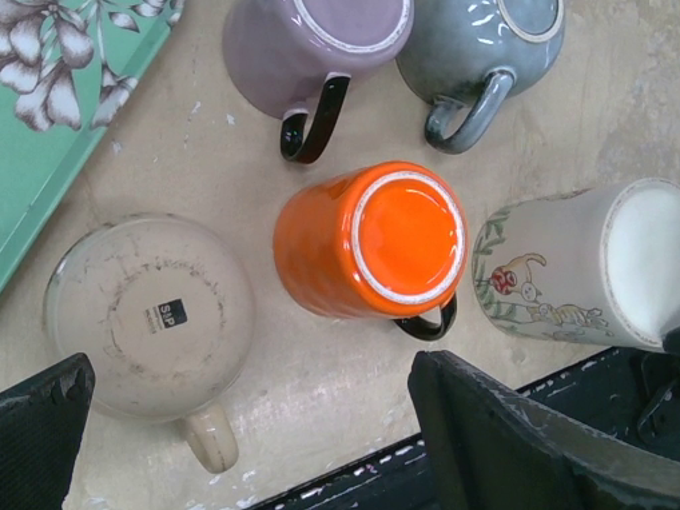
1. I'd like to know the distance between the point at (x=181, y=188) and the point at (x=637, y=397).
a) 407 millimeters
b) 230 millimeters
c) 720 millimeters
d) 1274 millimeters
a)
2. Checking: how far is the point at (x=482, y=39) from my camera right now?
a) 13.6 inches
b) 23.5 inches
a)
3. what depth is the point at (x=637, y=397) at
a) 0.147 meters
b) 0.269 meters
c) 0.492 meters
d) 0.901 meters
c)
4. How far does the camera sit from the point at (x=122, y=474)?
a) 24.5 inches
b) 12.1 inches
b)
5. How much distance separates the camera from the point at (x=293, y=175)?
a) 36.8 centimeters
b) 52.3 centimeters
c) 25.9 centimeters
a)
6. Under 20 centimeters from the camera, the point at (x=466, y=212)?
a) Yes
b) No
b)
